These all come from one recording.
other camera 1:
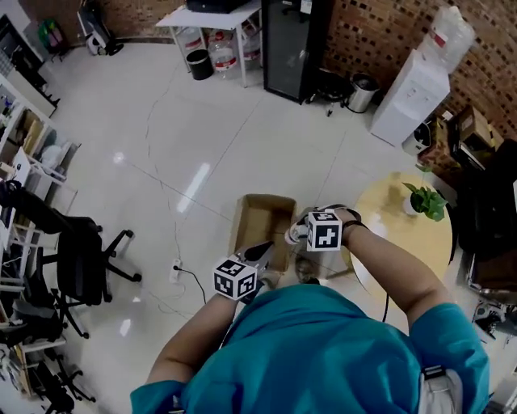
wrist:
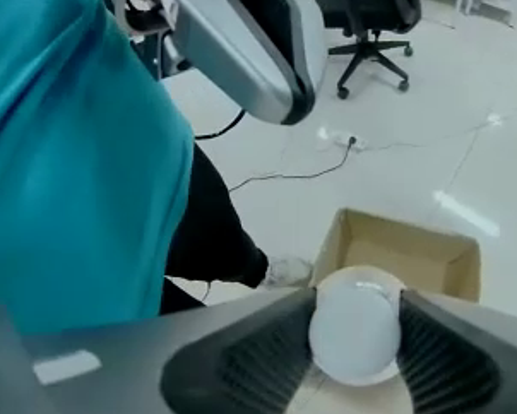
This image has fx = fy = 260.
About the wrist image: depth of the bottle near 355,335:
0.098 m
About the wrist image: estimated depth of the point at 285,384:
0.105 m
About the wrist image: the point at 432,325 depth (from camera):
0.075 m
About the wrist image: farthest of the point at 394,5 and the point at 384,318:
the point at 394,5
